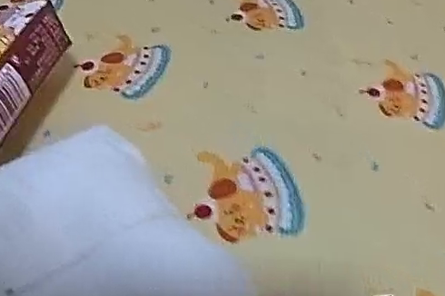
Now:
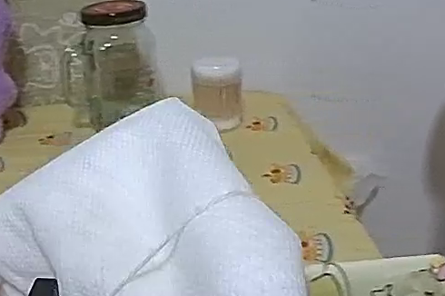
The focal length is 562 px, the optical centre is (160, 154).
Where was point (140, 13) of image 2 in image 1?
out of view
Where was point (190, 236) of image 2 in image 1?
moved
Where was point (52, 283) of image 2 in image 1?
moved
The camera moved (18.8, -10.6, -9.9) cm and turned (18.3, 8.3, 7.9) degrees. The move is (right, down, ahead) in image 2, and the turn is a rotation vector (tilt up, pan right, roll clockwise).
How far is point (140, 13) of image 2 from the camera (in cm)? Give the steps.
In image 1: out of view, so can't triangulate
Depth: about 57.7 cm
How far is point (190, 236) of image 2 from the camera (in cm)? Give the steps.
In image 1: it moved, so can't triangulate
Depth: about 10.7 cm
